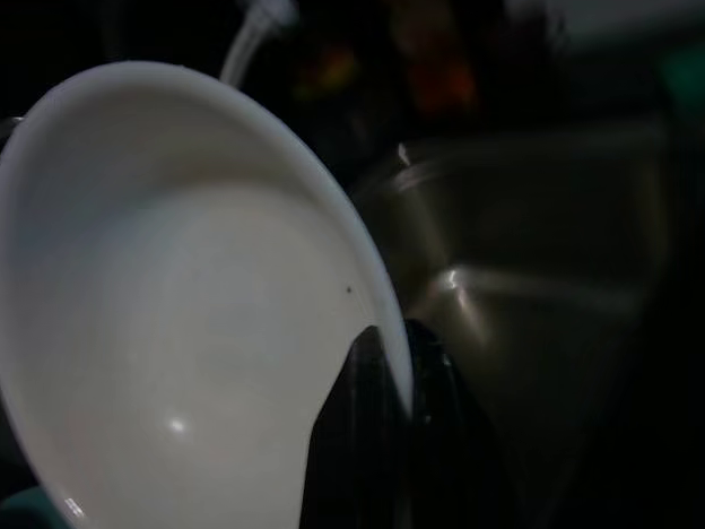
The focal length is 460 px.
Estimate the distance from the camera to the point at [116, 352]. Answer in a sentence. -> The camera is separated from the point at [116, 352] by 15.0 cm.
how much farther is the point at [155, 357] compared to the point at [440, 346]
Answer in a sentence. -> Along the optical axis, the point at [155, 357] lies beyond the point at [440, 346] by 6.6 cm.
Say which is more distant from the camera: the point at [131, 81] or the point at [501, 305]. Answer in a sentence. -> Comparing the point at [501, 305] and the point at [131, 81], the more distant object is the point at [501, 305].
So how far away from us is the point at [109, 370] in this picture? Answer in a sentence. -> The point at [109, 370] has a depth from the camera of 15.1 cm.
